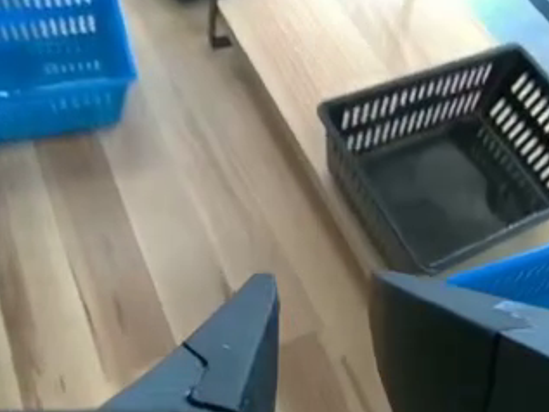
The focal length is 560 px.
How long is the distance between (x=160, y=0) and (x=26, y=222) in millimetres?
227

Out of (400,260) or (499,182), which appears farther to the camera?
(499,182)

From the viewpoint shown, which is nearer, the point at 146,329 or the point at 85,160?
the point at 146,329

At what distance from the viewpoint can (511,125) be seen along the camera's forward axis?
1.253ft

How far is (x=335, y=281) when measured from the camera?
36.9 cm

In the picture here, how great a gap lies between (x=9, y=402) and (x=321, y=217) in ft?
0.719

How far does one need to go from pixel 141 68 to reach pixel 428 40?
0.224 meters

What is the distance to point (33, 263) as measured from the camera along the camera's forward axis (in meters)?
0.343

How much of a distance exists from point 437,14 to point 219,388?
1.475ft

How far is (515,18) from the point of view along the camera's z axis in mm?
1910

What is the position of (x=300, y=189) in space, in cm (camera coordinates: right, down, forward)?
(1.8, -1.2, 39.9)

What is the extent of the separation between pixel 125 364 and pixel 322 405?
4.61 inches

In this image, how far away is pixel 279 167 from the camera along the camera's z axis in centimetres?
40.6

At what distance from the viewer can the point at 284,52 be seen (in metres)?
0.405

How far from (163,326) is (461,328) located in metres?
0.288

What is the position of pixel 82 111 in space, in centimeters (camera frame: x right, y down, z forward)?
(-12.9, -6.3, 37.6)

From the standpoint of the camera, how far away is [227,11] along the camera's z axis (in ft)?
1.359

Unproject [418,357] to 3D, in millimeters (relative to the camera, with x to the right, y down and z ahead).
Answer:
(20, 22, 80)

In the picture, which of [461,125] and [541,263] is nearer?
[541,263]

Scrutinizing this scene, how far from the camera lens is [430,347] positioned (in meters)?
0.076

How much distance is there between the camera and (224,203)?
0.384 m
